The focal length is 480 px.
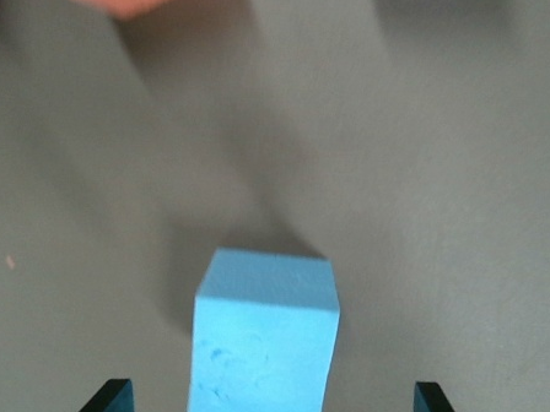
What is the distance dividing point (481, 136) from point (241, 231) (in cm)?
12.9

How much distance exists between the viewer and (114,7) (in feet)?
0.67

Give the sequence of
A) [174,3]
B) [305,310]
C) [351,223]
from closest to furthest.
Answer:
1. [305,310]
2. [174,3]
3. [351,223]

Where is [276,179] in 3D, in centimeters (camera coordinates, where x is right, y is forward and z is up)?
(0.1, 23.9, 1.3)

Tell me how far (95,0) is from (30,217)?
12.0 cm

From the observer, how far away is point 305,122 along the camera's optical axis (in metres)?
0.23

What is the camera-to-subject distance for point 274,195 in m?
0.24

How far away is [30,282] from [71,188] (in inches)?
2.30

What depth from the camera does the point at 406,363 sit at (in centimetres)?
26.0

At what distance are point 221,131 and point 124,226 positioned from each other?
70 millimetres

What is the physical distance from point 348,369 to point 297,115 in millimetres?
143

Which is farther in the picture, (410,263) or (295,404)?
(410,263)

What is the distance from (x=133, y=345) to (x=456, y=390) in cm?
18.5

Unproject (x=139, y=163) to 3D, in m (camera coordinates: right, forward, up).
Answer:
(-0.066, 0.239, 0.021)

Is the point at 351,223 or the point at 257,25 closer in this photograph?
the point at 257,25

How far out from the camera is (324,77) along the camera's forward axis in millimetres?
226

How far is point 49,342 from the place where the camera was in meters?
0.27

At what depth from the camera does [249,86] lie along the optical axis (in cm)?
22.8

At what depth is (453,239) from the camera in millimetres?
242

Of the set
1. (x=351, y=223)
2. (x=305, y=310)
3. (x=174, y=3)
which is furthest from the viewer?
(x=351, y=223)

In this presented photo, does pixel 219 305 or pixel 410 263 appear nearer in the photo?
pixel 219 305

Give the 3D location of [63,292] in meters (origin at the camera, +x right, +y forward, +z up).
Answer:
(-0.113, 0.258, -0.046)

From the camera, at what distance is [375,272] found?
0.815 feet
